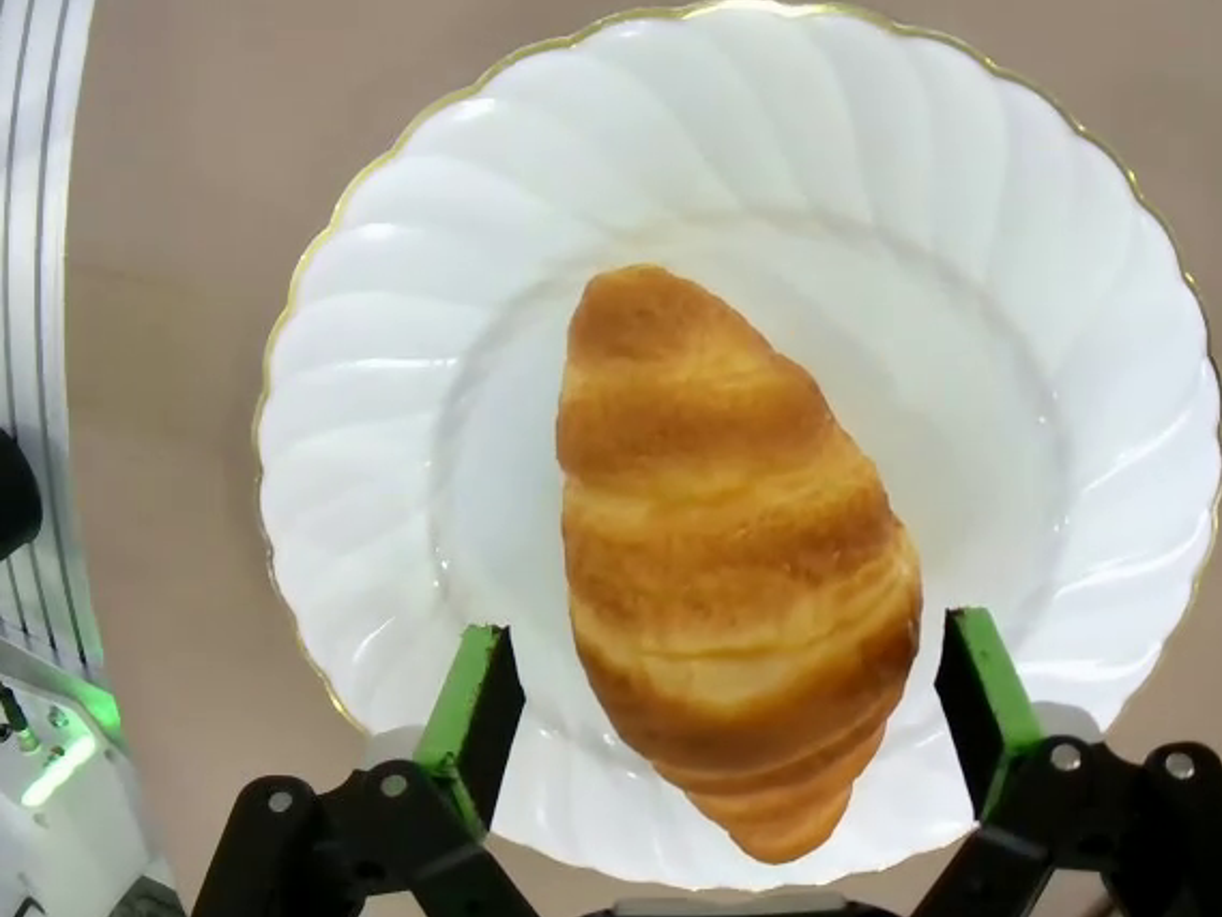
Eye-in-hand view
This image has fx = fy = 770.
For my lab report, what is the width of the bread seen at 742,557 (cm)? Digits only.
6.5
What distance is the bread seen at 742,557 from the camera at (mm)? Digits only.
126
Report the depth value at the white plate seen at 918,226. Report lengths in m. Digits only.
0.139
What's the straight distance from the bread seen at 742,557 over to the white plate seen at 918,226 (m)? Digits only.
0.070
